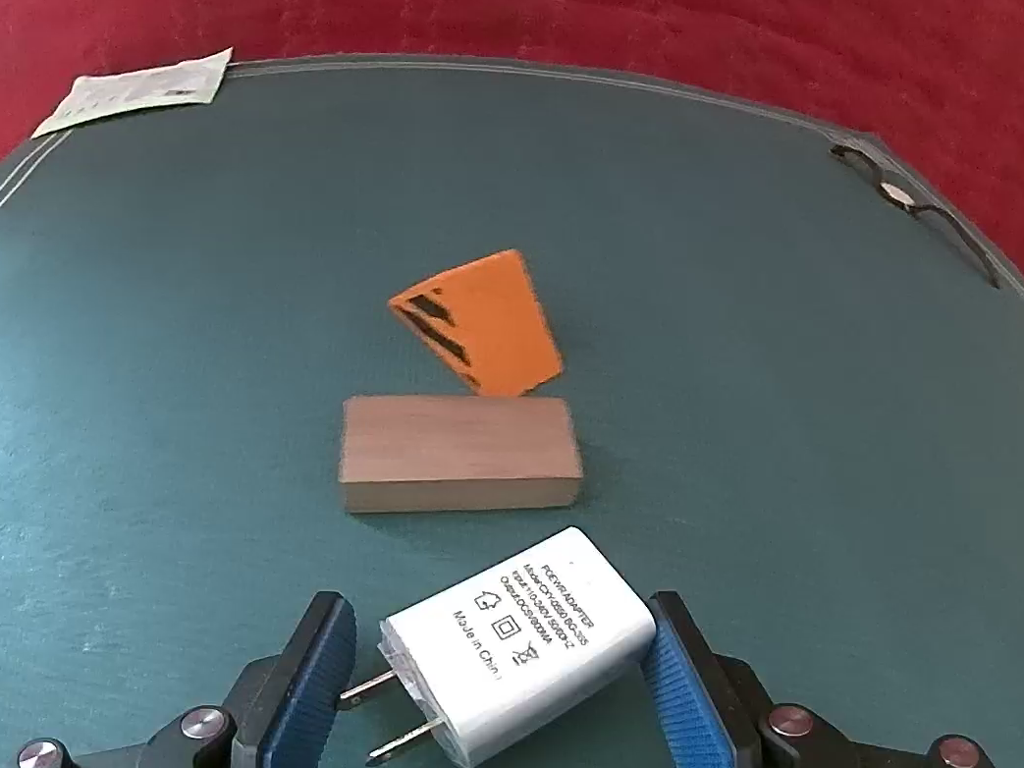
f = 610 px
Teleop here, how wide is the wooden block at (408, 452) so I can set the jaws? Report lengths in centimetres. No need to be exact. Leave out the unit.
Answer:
3
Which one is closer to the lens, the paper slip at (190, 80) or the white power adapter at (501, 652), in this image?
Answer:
white power adapter
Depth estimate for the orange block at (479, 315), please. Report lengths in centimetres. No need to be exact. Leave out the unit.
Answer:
17
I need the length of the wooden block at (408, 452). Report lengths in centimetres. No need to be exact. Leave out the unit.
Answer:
6
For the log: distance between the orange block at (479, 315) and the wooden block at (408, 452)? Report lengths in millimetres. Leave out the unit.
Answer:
51
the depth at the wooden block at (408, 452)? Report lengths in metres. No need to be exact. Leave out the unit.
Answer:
0.15
